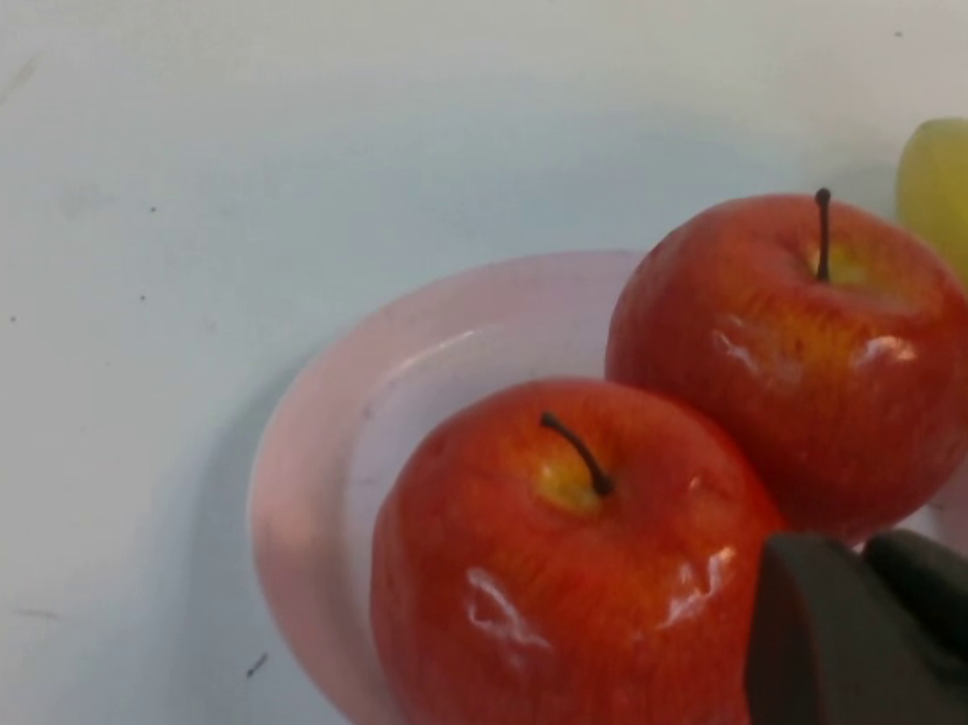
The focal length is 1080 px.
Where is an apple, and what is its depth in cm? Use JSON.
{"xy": [802, 320], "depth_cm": 21.1}
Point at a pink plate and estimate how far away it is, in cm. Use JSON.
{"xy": [484, 329], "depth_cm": 32.0}
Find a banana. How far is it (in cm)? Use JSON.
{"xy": [954, 159], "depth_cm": 32.7}
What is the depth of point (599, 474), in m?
0.19
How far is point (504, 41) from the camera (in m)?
0.48
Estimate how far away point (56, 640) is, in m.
0.26
